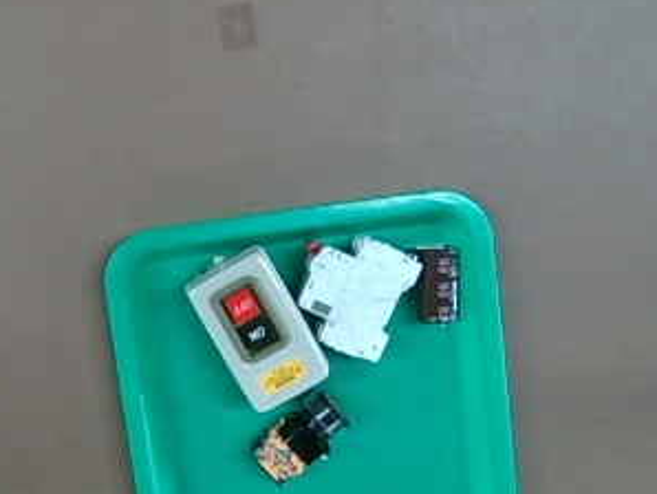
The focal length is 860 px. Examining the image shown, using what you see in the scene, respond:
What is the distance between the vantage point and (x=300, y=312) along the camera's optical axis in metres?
0.59

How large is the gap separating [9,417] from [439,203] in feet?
1.10

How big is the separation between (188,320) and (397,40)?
238mm

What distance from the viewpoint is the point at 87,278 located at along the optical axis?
580 mm

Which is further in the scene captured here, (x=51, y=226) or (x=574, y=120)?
(x=574, y=120)

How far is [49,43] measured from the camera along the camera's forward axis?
0.56 meters

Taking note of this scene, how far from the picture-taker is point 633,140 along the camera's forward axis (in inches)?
24.80

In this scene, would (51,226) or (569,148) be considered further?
(569,148)

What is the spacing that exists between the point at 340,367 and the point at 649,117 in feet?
0.89

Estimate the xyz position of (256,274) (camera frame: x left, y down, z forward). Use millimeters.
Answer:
(47, 18, 552)

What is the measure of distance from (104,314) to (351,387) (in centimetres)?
18.2

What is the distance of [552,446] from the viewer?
25.26 inches

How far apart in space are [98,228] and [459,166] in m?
0.25

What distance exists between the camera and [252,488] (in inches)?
23.99

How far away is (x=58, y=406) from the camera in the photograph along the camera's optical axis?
58.5 cm

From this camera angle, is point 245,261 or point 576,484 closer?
point 245,261

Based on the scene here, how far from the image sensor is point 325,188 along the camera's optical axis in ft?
1.97

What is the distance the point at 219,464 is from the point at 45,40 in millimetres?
319

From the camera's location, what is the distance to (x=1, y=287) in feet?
1.88

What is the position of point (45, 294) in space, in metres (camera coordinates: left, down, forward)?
(0.198, 0.033, 0.577)

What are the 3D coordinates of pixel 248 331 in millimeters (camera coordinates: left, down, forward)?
(53, 55, 551)
